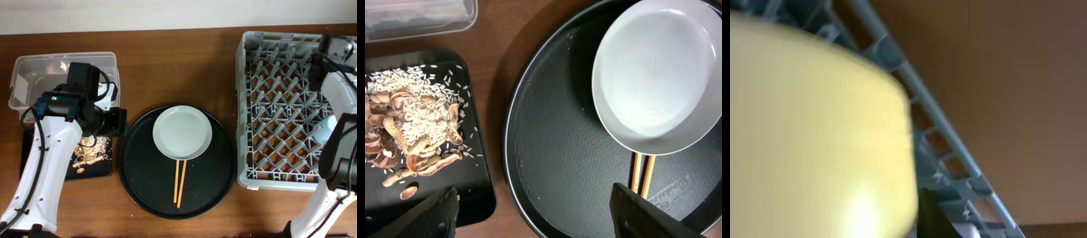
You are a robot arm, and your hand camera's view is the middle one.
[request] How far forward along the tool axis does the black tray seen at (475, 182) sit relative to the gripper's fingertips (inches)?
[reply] about 5.3 in
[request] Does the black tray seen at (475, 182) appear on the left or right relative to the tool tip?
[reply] left
